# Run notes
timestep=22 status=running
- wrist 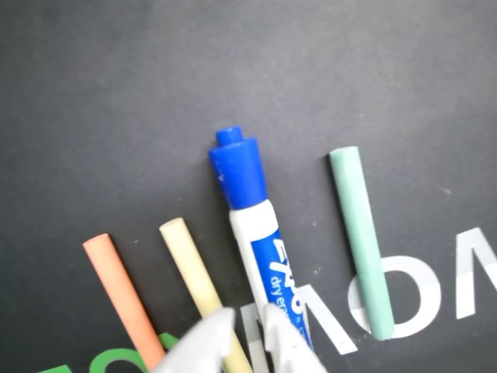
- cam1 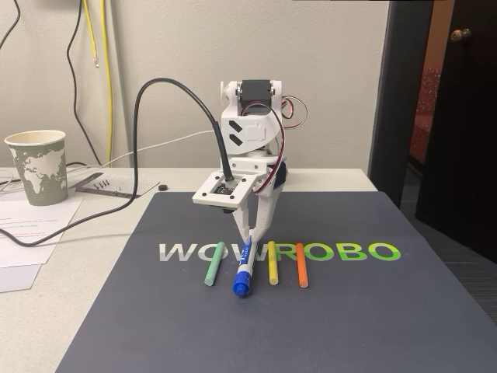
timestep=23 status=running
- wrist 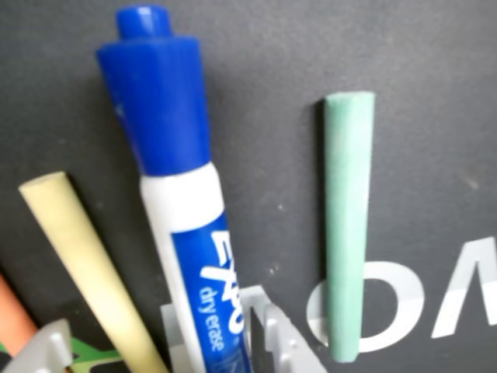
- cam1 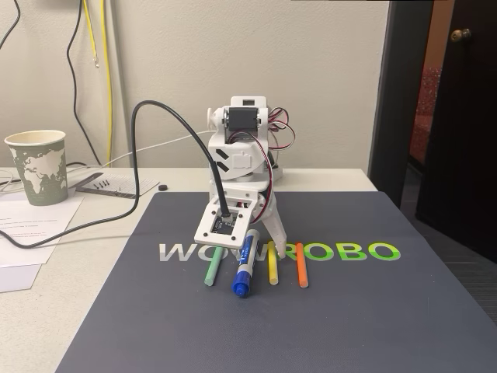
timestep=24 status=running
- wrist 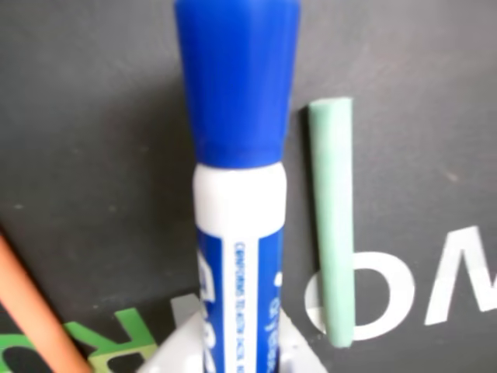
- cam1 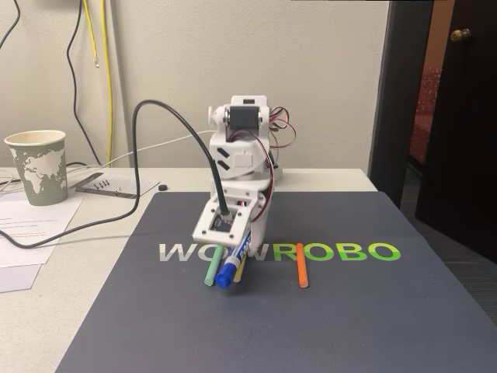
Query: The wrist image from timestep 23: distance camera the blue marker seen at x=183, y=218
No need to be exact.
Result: It's about 5 centimeters away.
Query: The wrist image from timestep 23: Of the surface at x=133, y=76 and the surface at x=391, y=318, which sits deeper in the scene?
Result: The surface at x=391, y=318, by depth.
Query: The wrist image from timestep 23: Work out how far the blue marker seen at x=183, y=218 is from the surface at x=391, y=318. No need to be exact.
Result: It's about 8 centimeters.
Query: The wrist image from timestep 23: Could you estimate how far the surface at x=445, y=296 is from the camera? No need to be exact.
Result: It's roughly 9 centimeters from the lens.
